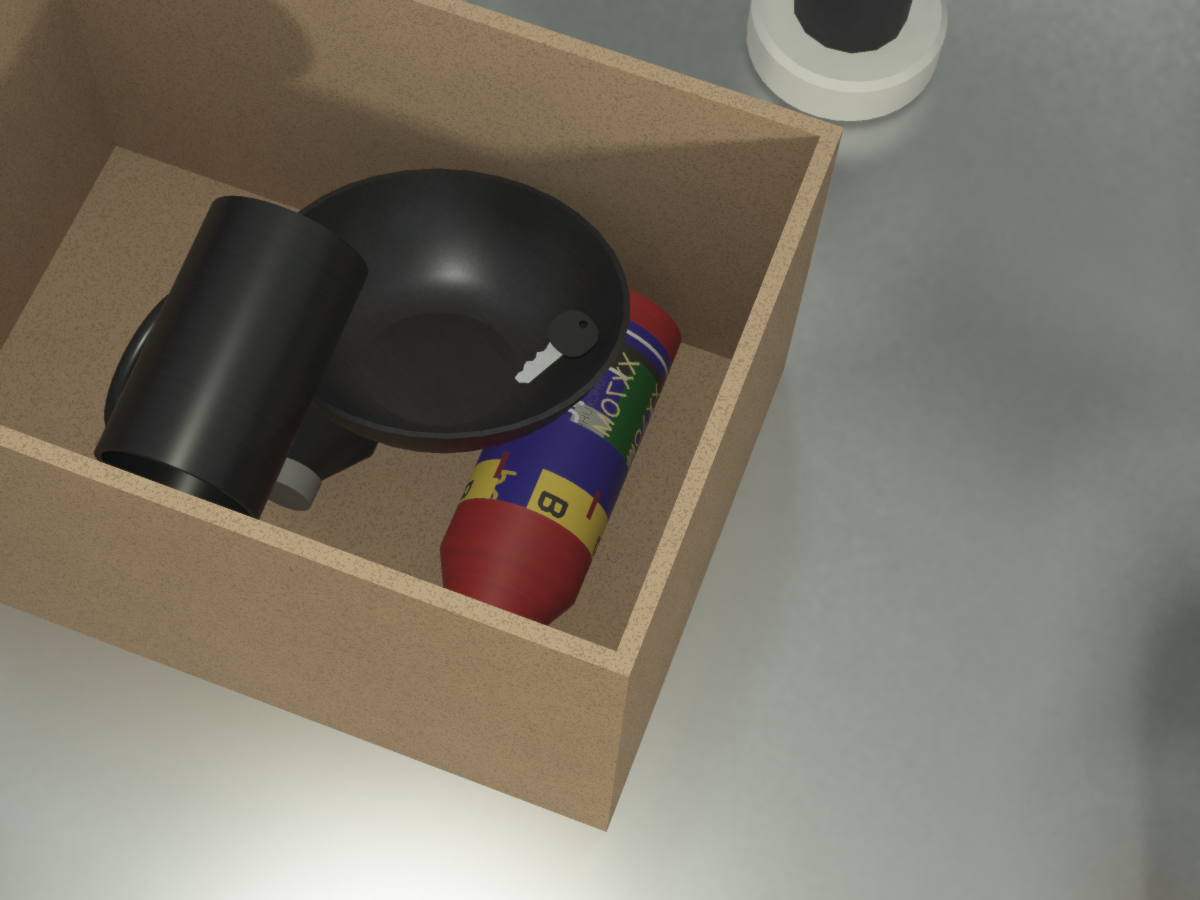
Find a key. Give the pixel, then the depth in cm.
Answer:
[562, 344], 96.1 cm

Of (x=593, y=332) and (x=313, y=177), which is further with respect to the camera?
(x=313, y=177)

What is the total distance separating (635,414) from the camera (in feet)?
3.37

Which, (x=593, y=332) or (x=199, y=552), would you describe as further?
(x=593, y=332)

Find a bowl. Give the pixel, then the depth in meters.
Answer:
(463,308), 1.009 meters

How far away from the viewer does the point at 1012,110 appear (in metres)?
1.17

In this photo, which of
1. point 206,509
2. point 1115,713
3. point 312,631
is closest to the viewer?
point 206,509

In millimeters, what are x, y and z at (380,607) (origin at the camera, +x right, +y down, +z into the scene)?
(-85, 61, 832)

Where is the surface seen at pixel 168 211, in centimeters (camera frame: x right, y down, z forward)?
(-22.5, -12.5, 112.5)

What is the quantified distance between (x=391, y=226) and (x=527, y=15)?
0.772 ft

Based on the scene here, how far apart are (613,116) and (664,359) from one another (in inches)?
5.72

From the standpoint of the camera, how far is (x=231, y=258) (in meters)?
0.86

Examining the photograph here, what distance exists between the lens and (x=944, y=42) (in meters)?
1.19

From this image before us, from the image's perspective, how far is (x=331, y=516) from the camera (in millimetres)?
1056

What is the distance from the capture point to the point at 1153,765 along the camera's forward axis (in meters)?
1.02

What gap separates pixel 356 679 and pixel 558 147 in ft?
0.85

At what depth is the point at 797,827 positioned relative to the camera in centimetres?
100.1

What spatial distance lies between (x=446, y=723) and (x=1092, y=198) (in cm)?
46.8

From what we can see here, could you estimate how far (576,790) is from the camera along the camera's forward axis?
0.95m
